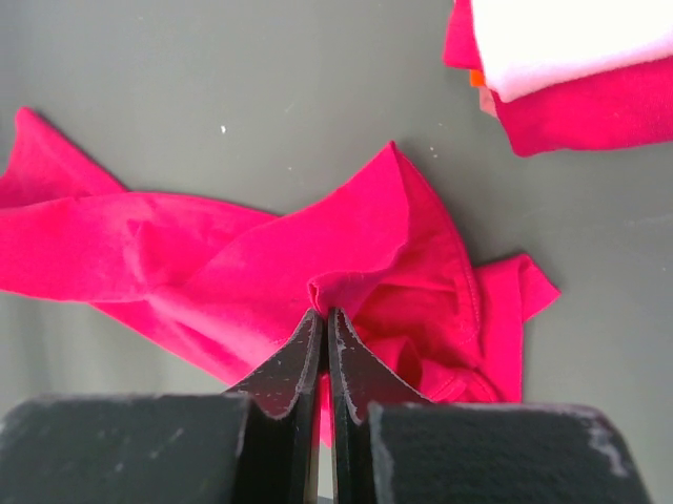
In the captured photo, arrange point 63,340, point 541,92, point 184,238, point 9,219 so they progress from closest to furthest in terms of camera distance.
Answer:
1. point 541,92
2. point 184,238
3. point 9,219
4. point 63,340

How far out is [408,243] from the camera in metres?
0.247

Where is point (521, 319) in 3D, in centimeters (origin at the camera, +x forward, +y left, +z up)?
(22.8, -10.3, -3.6)

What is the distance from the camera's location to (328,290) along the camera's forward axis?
0.478 ft

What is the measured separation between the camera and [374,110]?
0.273 m

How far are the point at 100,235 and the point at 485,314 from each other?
0.353 meters

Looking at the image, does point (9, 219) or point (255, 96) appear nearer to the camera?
point (255, 96)

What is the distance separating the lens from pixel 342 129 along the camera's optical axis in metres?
0.286

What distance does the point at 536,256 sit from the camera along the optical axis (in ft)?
0.752

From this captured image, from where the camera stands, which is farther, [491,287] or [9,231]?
[9,231]

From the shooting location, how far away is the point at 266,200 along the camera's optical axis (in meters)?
0.324

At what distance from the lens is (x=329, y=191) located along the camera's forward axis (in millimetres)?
294

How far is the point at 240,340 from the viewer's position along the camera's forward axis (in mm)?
294

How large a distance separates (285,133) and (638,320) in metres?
0.252

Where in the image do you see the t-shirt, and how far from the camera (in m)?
(264, 247), 0.301 m

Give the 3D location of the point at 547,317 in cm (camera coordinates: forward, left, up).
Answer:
(22.9, -11.8, -3.5)

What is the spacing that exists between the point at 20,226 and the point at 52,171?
8.9 centimetres

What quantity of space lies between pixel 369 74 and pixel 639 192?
17.2cm
